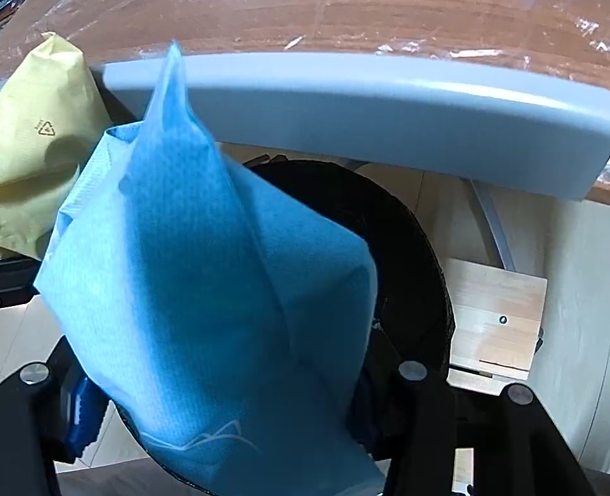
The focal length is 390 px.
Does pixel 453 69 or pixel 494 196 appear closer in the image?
pixel 453 69

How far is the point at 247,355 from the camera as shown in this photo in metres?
0.069

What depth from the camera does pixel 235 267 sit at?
63mm

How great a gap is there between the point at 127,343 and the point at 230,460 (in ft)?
0.117

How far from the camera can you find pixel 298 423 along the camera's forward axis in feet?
0.256

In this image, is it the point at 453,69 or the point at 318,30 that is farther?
the point at 318,30

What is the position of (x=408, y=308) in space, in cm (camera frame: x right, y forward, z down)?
(6.3, 22.9, 3.7)

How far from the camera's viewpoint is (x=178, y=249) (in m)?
0.059

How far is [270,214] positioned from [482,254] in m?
0.871

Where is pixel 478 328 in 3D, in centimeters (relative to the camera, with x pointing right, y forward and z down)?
(21.3, 43.5, 10.0)

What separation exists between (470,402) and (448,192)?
2.936ft

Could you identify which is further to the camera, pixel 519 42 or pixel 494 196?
pixel 494 196

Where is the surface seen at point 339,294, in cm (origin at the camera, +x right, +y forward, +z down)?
(0.7, 7.3, 0.9)

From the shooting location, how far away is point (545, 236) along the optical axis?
2.671 ft

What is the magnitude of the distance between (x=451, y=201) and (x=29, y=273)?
2.984 ft

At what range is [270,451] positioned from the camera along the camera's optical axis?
78 mm

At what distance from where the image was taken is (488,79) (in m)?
0.080

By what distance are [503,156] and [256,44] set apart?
0.320 ft

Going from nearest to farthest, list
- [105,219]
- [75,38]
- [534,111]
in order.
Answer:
[105,219], [534,111], [75,38]

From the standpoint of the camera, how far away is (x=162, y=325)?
6.1cm

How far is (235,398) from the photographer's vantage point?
7.0 cm

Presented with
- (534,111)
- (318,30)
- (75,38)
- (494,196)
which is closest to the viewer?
(534,111)

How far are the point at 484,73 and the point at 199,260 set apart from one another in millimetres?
77
